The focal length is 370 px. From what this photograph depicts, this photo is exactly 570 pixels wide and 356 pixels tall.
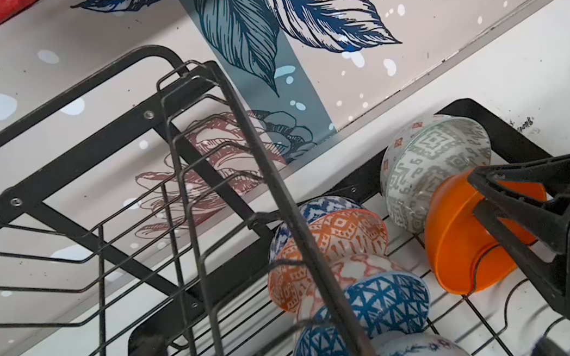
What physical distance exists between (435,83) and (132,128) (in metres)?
0.397

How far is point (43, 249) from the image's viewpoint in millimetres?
519

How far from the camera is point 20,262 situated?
1.710 ft

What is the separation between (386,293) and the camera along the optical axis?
26.5cm

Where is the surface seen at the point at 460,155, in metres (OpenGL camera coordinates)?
(0.163, 0.020, -0.316)

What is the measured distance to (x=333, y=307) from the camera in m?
0.124

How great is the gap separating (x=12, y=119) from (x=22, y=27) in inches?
3.68

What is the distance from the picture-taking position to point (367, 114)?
535mm

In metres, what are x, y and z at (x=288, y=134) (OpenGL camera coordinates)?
(0.009, 0.060, -0.531)

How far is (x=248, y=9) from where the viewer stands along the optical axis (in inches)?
16.46

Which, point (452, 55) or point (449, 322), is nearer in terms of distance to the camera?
point (449, 322)

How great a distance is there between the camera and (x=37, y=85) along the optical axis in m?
0.407

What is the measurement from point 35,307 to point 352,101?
1.652 ft

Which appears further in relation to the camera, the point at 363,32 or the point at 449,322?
the point at 363,32

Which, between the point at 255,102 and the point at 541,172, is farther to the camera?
the point at 255,102

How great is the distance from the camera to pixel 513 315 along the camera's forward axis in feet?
0.969

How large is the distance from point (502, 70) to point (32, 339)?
72.1 cm
